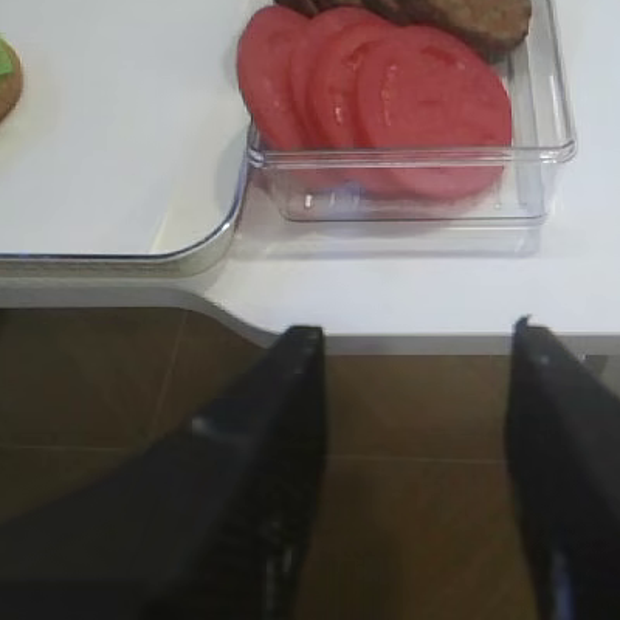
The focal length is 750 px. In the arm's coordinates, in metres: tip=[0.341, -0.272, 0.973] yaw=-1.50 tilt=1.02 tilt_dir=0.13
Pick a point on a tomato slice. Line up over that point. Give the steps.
Tomato slice: at (268, 39)
Where the gripper would land: (458, 589)
Error right in the picture: about -0.072 m
Error up in the picture: about 0.208 m
Picture right, in the arm's axes = (cos(yaw), sin(yaw)) = (cos(-1.50), sin(-1.50)) = (0.071, -0.997)
Picture up, in the arm's axes = (-sin(yaw), cos(yaw)) = (0.997, 0.071)
Move = error right * picture right + error up * picture up = -0.072 * (0.071, -0.997) + 0.208 * (0.997, 0.071) = (0.202, 0.087) m
Goal = tip + move = (0.341, -0.272) + (0.202, 0.087) = (0.543, -0.185) m
Distance to move = sqrt(0.202^2 + 0.087^2) = 0.220 m
Lined up to begin with (within 0.02 m)? 0.220 >= 0.02, so no
